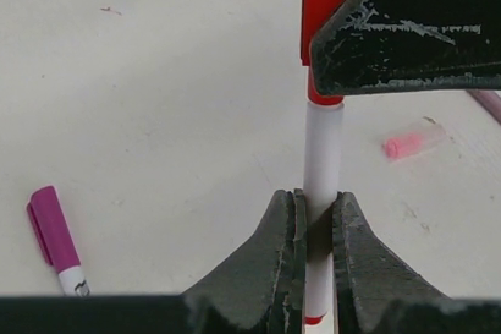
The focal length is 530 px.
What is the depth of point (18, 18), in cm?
29.5
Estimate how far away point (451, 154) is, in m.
0.346
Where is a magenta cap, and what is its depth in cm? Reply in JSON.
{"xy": [42, 208], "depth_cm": 24.8}
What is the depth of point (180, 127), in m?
0.297
